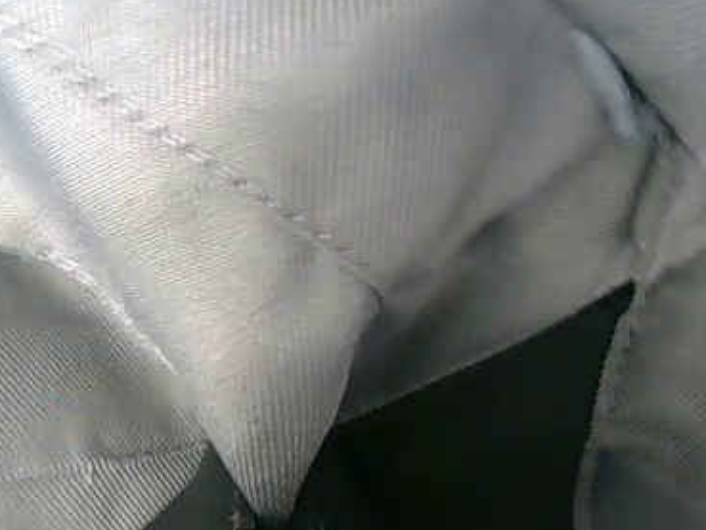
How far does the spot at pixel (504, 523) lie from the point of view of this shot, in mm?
137 mm, roughly.

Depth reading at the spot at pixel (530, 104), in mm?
Maybe 111 mm.

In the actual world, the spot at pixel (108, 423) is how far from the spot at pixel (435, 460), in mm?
It's about 58 mm.

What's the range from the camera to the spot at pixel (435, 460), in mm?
134 mm from the camera.

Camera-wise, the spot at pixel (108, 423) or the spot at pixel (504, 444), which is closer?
The spot at pixel (108, 423) is closest.

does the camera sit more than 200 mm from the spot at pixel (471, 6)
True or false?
False

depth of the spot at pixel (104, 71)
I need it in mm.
Maybe 91 mm.

